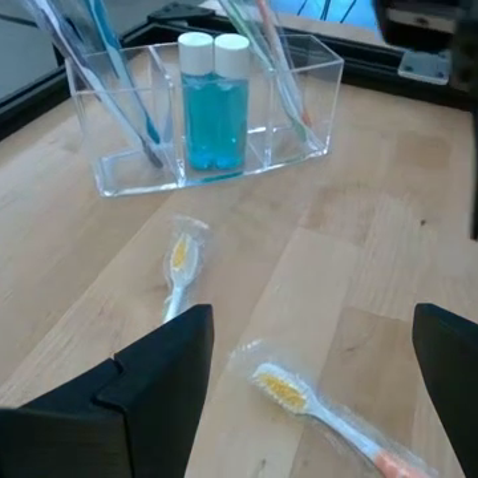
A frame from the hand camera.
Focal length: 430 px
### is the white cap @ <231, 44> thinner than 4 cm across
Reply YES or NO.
YES.

